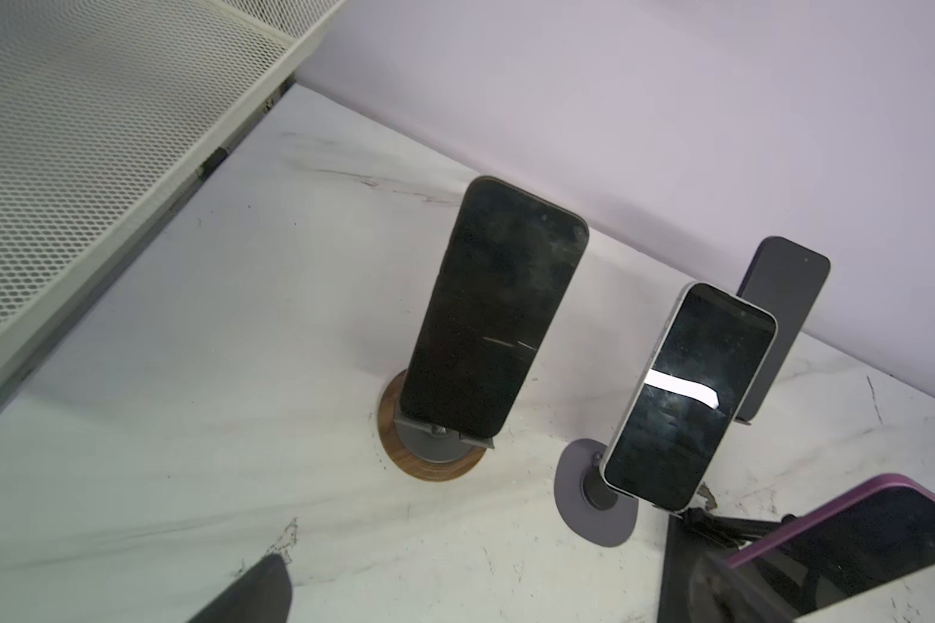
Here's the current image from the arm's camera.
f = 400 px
Suppose the camera were aimed squarely at the dark phone at (787, 271). Which way, left or right, should it pan to center the black phone at (518, 241)? Left.
Would a hand coming straight in from the right edge of the frame pass the black phone at (518, 241)'s horizontal position before reaching the dark phone at (787, 271)'s? No.
If both were identical tools, which would look larger to this wrist camera, the black phone at (518, 241) or the dark phone at (787, 271)? The black phone.
